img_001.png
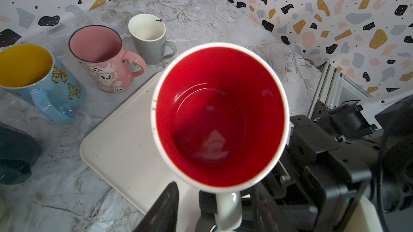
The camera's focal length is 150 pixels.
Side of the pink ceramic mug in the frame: left.
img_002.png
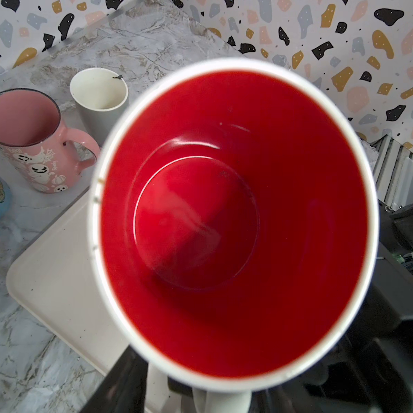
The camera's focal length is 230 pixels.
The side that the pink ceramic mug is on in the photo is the left.
